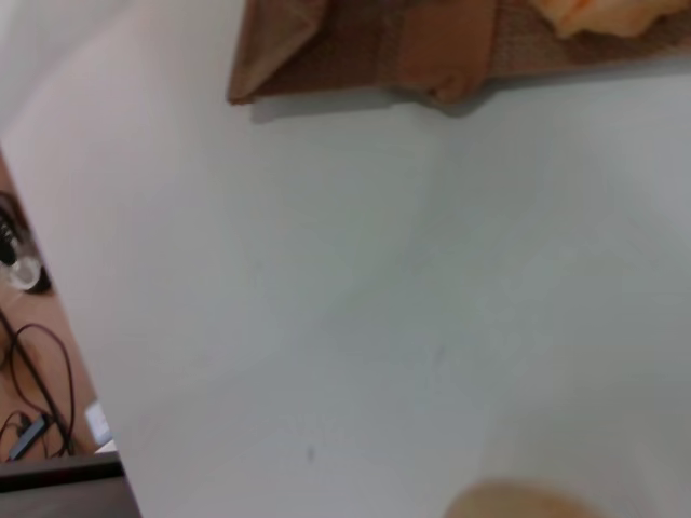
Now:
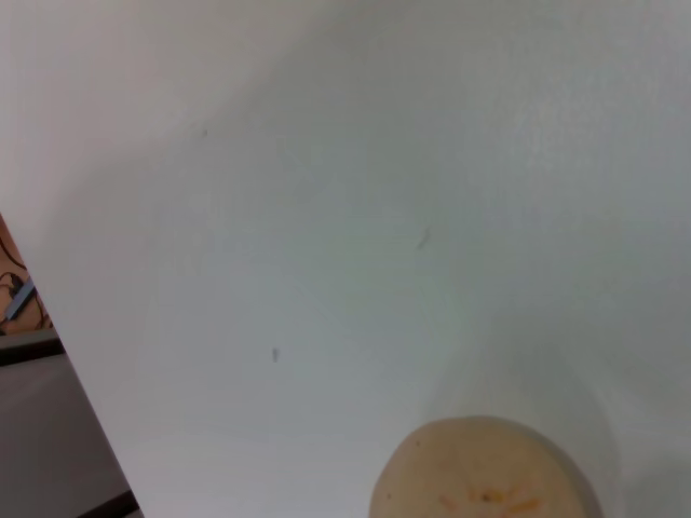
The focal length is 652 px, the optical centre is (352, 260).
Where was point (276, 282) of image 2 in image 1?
[312, 387]
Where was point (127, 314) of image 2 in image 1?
[177, 418]
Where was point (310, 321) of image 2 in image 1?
[340, 421]
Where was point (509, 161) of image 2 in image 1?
[506, 287]
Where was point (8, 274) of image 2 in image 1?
[17, 413]
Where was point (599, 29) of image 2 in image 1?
[571, 190]
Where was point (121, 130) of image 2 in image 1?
[187, 261]
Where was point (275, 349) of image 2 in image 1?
[309, 447]
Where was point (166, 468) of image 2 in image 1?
out of view
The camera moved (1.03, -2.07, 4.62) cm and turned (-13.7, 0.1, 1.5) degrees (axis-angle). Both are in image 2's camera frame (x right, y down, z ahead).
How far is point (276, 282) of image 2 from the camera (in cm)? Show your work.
In image 1: (312, 387)
Lens distortion: small
Without the rotation = (312, 387) rotated by (13.7, -0.1, -1.5) degrees = (313, 231)
Parallax in y = 231 − 282 = -51 px
Pixels from centre = 231 − 260 = -29 px
Depth = (focal length × move down − pixels from centre × move ahead) / parallax = (652 × (-2.07) − (-29) × 4.62) / (-51) = (-1349.64 − (-133.98)) / (-51) = -1215.66 / (-51) = 23.8 cm
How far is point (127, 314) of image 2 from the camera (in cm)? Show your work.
In image 1: (177, 418)
Lens distortion: small
Without the rotation = (177, 418) rotated by (13.7, -0.1, -1.5) degrees = (183, 264)
Parallax in x = 183 − 127 = 56 px
Pixels from centre = 183 − 352 = -169 px
Depth = (focal length × move right − pixels from centre × move ahead) / parallax = (652 × 1.03 − (-169) × 4.62) / 56 = (671.56 − (-780.78)) / 56 = 1452.34 / 56 = 25.9 cm
